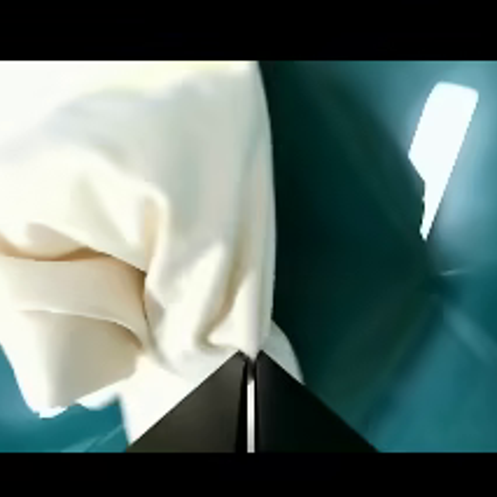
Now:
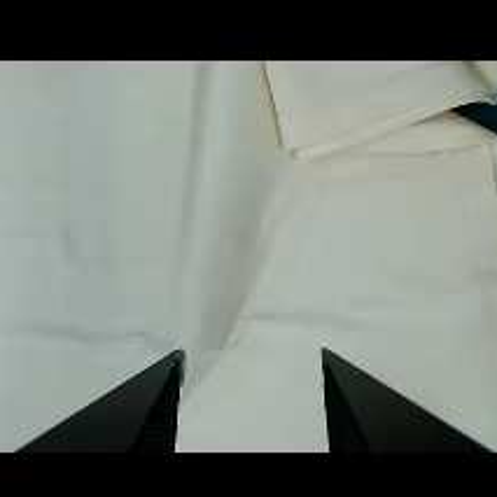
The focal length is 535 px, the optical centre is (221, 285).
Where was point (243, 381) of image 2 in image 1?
out of view
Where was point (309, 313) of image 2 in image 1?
out of view
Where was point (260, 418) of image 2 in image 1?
out of view
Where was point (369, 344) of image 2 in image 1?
out of view
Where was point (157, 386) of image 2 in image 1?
on the gripper
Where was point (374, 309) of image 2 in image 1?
out of view
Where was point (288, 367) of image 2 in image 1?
out of view
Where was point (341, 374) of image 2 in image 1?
on the gripper
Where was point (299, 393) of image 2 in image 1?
out of view
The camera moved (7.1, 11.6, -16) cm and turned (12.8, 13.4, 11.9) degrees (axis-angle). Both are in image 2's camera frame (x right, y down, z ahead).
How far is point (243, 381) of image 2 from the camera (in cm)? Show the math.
Same point in image 1: out of view, so can't triangulate
Depth ~ 37.1 cm
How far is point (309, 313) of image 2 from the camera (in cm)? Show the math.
Same point in image 1: out of view, so can't triangulate
Depth ~ 34.8 cm
